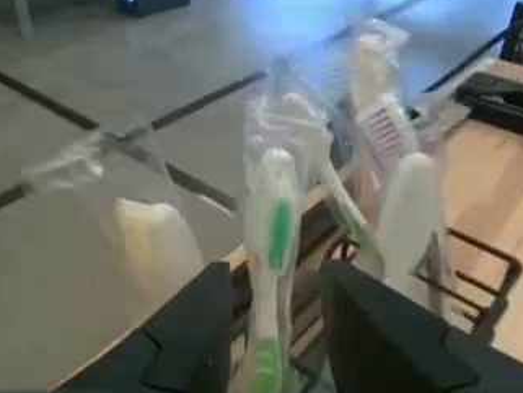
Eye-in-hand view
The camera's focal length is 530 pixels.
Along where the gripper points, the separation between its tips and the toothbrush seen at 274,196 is 1.1 in.
